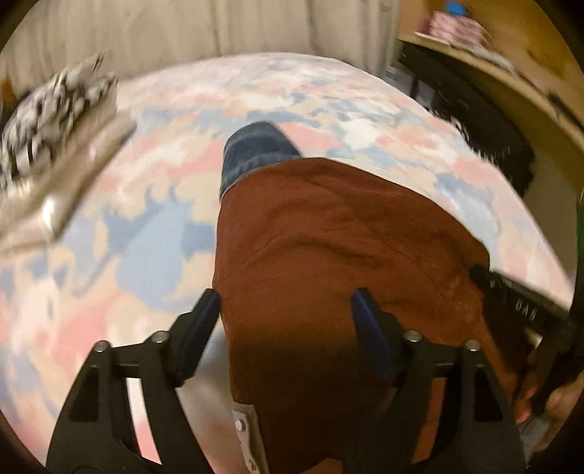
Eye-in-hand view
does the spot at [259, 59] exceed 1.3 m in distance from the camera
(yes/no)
no
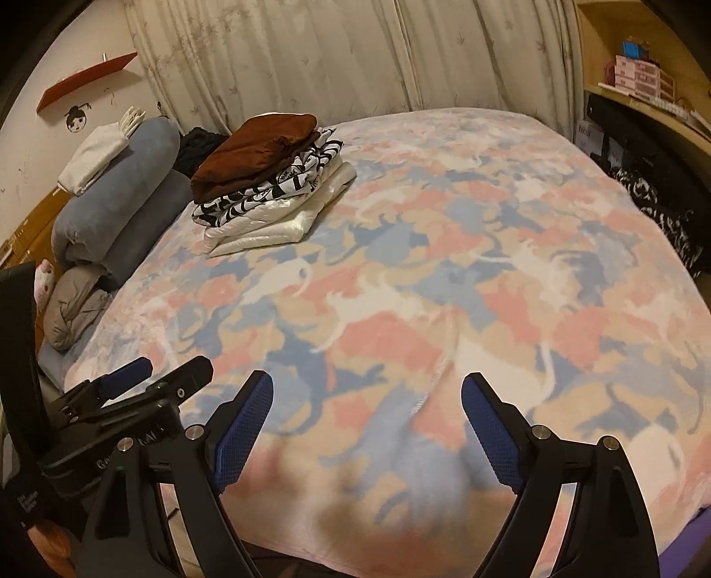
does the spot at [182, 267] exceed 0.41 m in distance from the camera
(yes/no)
yes
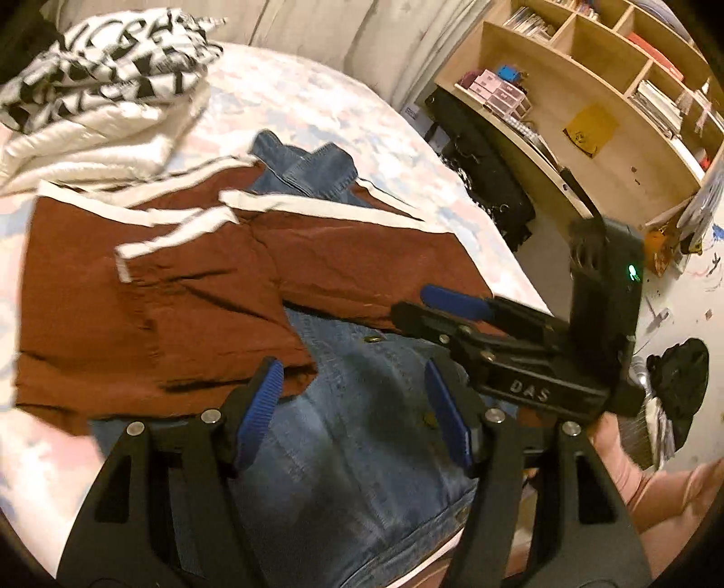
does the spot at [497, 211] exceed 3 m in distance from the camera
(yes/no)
no
